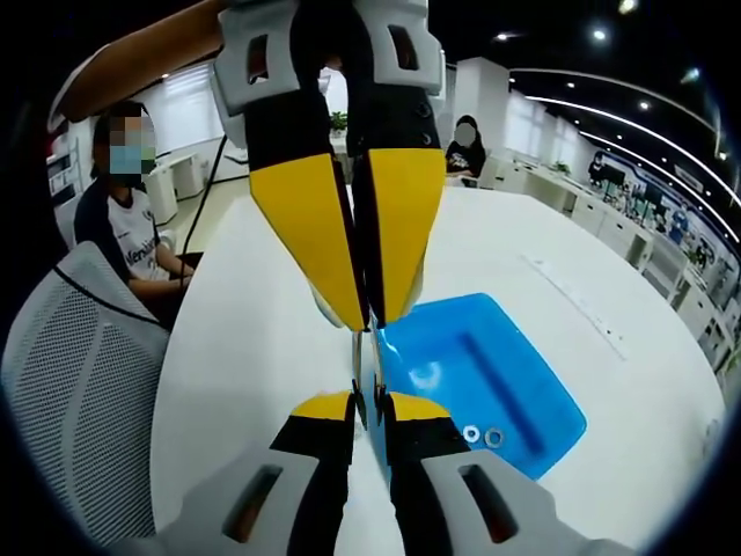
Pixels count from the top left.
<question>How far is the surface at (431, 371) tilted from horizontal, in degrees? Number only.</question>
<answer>1</answer>
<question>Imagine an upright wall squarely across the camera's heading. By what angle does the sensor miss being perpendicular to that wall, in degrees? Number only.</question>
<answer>54</answer>
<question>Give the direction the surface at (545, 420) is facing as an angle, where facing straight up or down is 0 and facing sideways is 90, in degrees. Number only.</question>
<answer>85</answer>
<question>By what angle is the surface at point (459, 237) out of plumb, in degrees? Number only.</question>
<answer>90</answer>
